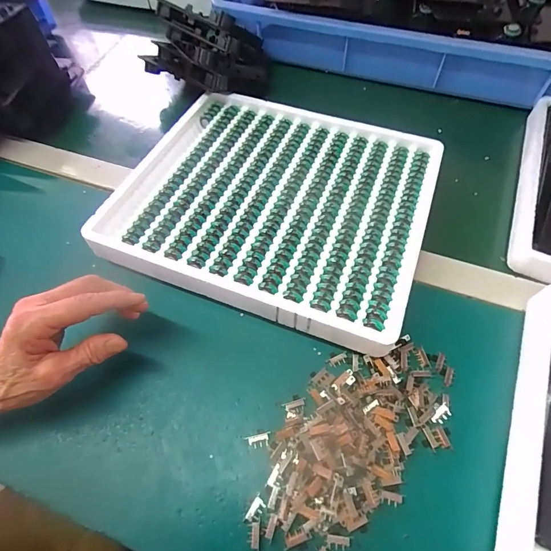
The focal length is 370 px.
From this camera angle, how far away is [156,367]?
34.2 cm

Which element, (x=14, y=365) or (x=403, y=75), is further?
(x=403, y=75)

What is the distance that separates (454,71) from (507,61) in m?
0.063

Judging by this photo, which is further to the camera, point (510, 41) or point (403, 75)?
point (403, 75)

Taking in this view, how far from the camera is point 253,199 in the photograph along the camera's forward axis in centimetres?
40.5

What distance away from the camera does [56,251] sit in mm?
412

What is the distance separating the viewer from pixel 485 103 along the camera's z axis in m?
0.536

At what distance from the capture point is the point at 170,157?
450 mm

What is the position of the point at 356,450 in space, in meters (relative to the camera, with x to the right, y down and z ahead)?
(0.063, 0.137, 0.288)

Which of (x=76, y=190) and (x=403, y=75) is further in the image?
(x=403, y=75)

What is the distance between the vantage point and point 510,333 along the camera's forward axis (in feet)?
1.144

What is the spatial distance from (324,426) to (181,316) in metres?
0.172

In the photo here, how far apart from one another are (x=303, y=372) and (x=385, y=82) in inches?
18.66

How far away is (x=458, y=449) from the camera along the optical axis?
30.1cm

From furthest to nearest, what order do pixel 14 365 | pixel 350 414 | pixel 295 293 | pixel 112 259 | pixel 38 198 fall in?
pixel 38 198
pixel 112 259
pixel 295 293
pixel 350 414
pixel 14 365

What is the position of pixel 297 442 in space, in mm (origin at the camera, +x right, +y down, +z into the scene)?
(18, 134, 297)

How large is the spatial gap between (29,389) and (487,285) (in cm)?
41.9

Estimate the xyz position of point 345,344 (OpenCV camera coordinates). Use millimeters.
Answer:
(63, 61, 329)

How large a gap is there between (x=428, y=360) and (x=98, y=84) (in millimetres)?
724

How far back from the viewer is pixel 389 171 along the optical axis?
43.1 centimetres

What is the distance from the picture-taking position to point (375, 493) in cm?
28.0

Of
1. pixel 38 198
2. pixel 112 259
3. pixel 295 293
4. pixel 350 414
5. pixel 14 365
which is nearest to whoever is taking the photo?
pixel 14 365

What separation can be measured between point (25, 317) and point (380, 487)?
29.1 cm
